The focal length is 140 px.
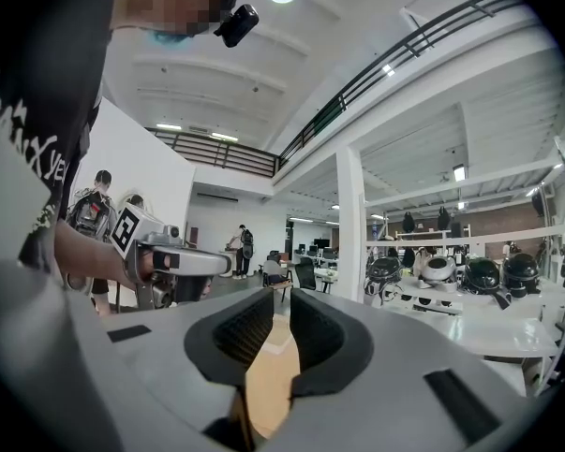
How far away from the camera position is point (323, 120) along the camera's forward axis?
227.1 cm

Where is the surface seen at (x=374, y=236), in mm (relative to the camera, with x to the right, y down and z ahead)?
(977, 115, 1375)

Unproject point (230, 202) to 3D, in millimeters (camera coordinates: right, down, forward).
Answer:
(-1668, -741, 4350)

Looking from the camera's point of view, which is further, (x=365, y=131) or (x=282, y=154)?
(x=282, y=154)

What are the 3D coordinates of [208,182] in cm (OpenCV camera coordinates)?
(-174.3, -100.9, 305.9)

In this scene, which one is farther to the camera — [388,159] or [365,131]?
[388,159]

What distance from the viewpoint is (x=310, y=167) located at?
7.403 feet

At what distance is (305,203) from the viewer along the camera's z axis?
15.529 ft

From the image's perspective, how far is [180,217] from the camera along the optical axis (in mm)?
1550

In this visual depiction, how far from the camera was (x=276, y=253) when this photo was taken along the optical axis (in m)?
4.341

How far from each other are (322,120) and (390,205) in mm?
2082

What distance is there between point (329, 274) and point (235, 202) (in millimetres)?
3251

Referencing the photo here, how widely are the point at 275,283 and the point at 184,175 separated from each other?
2025 mm

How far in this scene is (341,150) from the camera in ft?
5.375

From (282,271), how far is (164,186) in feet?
7.152

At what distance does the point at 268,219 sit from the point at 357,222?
143.31 inches

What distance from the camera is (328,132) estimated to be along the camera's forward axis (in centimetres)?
175.4

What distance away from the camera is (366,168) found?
2453 mm

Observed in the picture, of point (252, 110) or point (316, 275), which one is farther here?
point (252, 110)

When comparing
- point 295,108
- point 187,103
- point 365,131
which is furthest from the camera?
point 187,103

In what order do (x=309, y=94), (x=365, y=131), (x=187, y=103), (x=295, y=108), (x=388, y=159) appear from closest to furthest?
1. (x=365, y=131)
2. (x=388, y=159)
3. (x=309, y=94)
4. (x=295, y=108)
5. (x=187, y=103)

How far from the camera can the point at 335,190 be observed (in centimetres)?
361.2

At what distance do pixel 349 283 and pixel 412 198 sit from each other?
1.036 meters
